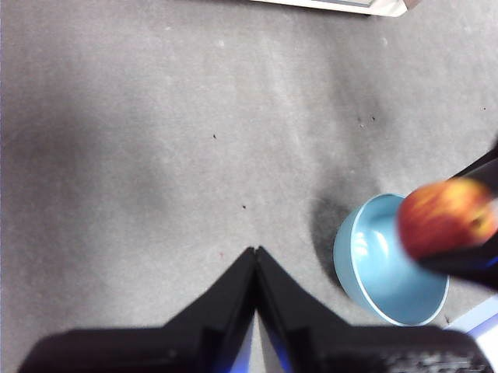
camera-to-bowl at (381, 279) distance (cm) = 37.5
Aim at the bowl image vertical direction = down
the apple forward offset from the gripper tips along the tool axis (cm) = 8.9
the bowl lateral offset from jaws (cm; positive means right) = 13.3
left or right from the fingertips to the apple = right
